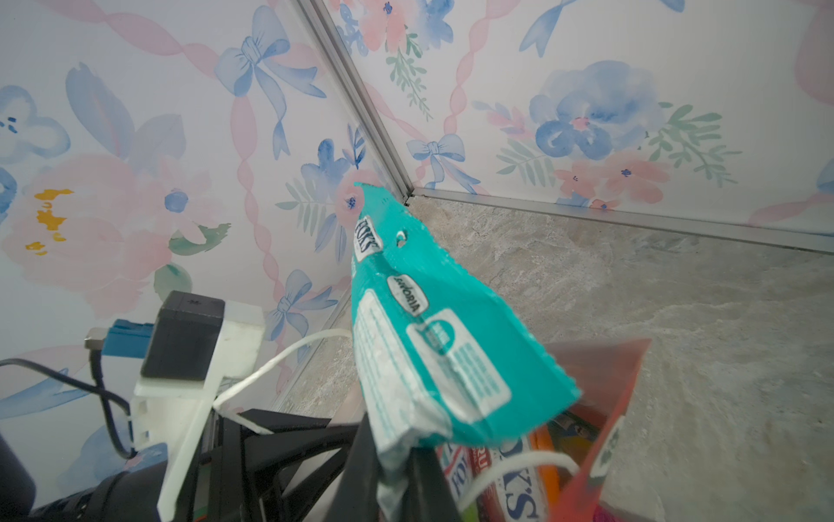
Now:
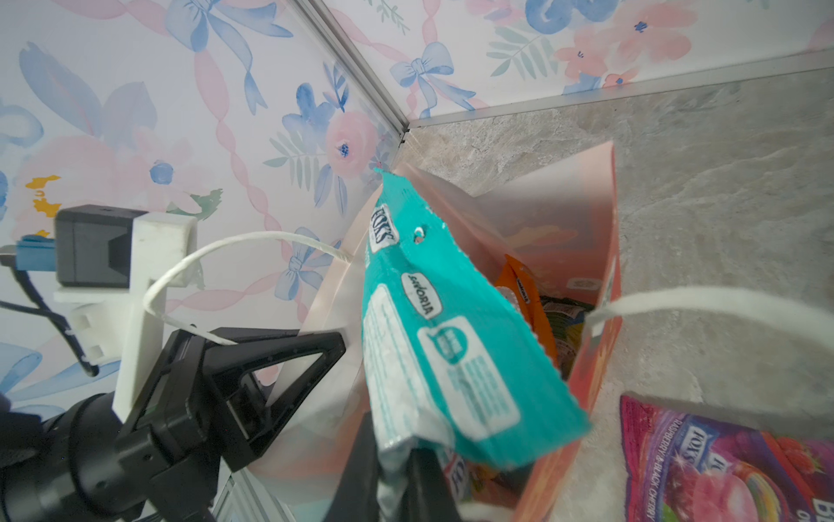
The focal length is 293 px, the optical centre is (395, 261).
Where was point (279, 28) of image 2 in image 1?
[315, 89]
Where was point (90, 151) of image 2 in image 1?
[111, 171]
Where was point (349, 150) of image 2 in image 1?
[356, 204]
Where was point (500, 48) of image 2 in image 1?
[509, 154]
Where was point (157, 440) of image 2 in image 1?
out of view
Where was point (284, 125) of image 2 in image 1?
[301, 172]
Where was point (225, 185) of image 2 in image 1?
[234, 220]
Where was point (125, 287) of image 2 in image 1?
[199, 382]
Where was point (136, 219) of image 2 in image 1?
[225, 319]
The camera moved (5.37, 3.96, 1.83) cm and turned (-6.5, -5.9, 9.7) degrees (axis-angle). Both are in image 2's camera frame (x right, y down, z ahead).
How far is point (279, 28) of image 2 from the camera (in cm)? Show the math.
Match in image 1: (315, 89)
Lens distortion: small, but non-square pixels can throw off triangulation
Depth by eye ≈ 50.3 cm
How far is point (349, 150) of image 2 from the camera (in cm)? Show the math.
Match in image 1: (356, 204)
Lens distortion: small
Corrected for the turn = (356, 204) rotated by (6.5, 5.9, -9.7) degrees = (374, 175)
Shift in x = 374 - 349 = 25 px
Pixels from centre = 374 - 395 = -21 px
Depth = (focal length · move right - pixels from centre · move ahead) / shift = (293 · 5.37 - (-21) · 1.83) / 25 = (1573.41 - (-38.43)) / 25 = 1611.84 / 25 = 64.5 cm
